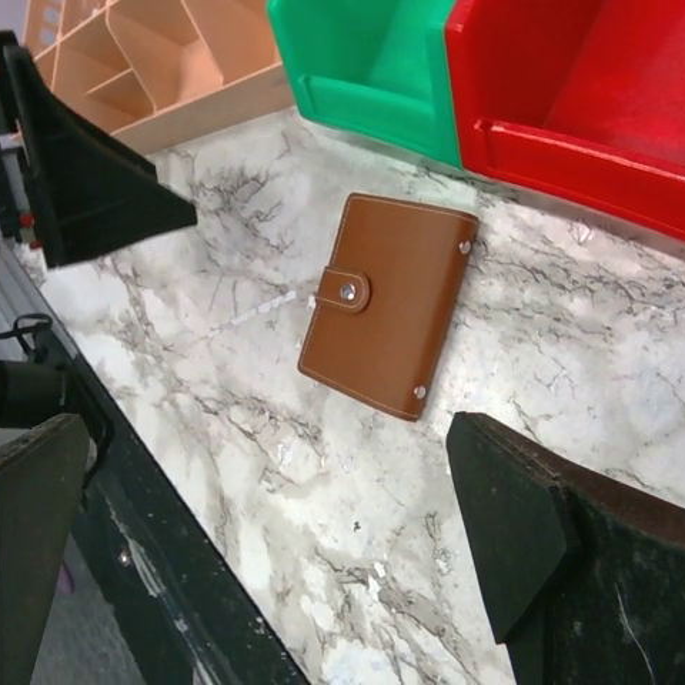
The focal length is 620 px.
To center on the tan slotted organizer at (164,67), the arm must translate left.
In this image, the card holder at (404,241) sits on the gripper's right.
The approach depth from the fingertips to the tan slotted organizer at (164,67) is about 38 cm.
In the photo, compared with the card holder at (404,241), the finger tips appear lower.
